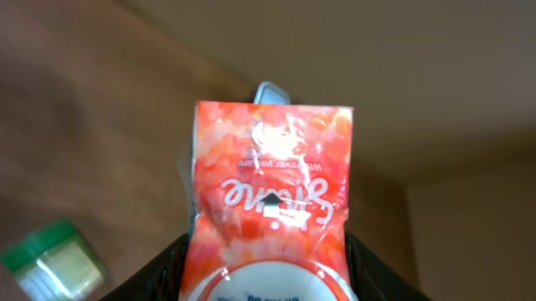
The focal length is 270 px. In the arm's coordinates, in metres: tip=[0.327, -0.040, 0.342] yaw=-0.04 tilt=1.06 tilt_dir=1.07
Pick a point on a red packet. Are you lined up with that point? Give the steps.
Red packet: at (272, 150)
Going straight down, the gripper lands at: (265, 247)
Offset right in the image ≈ -0.013 m (measured in the arm's xy plane; from this camera angle, the point appears right of the landing spot)
Offset up in the image ≈ 0.026 m
Image right, in the arm's axes = (cos(yaw), sin(yaw)) = (cos(-0.04), sin(-0.04)) = (0.999, -0.040)
Image up, in the arm's axes = (-sin(yaw), cos(yaw)) = (0.040, 0.999)
Move = offset right × image right + offset up × image up = -0.013 × (0.999, -0.040) + 0.026 × (0.040, 0.999) = (-0.012, 0.026) m
New position = tip + move = (0.327, -0.040) + (-0.012, 0.026) = (0.315, -0.014) m
Length of the move = √((-0.012)² + 0.026²) = 0.029 m
Lined up (within 0.02 m)? 0.029 ≥ 0.02, so no
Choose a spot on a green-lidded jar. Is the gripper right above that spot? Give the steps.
Green-lidded jar: at (54, 266)
Going straight down, the gripper lands at: (265, 247)
Offset right in the image ≈ -0.043 m
Offset up in the image ≈ -0.002 m
Image right, in the arm's axes = (cos(yaw), sin(yaw)) = (cos(-0.04), sin(-0.04)) = (0.999, -0.040)
Image up, in the arm's axes = (-sin(yaw), cos(yaw)) = (0.040, 0.999)
Move = offset right × image right + offset up × image up = -0.043 × (0.999, -0.040) + (-0.002) × (0.040, 0.999) = (-0.043, 0.000) m
New position = tip + move = (0.327, -0.040) + (-0.043, 0.000) = (0.284, -0.040) m
Length of the move = √((-0.043)² + 0.000²) = 0.043 m
Lined up (within 0.02 m)? 0.043 ≥ 0.02, so no
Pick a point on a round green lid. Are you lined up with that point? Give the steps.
Round green lid: at (43, 239)
Going straight down, the gripper lands at: (265, 247)
Offset right in the image ≈ -0.059 m
Offset up in the image ≈ 0.024 m
Image right, in the arm's axes = (cos(yaw), sin(yaw)) = (cos(-0.04), sin(-0.04)) = (0.999, -0.040)
Image up, in the arm's axes = (-sin(yaw), cos(yaw)) = (0.040, 0.999)
Move = offset right × image right + offset up × image up = -0.059 × (0.999, -0.040) + 0.024 × (0.040, 0.999) = (-0.058, 0.026) m
New position = tip + move = (0.327, -0.040) + (-0.058, 0.026) = (0.269, -0.014) m
Length of the move = √((-0.058)² + 0.026²) = 0.064 m
Lined up (within 0.02 m)? 0.064 ≥ 0.02, so no
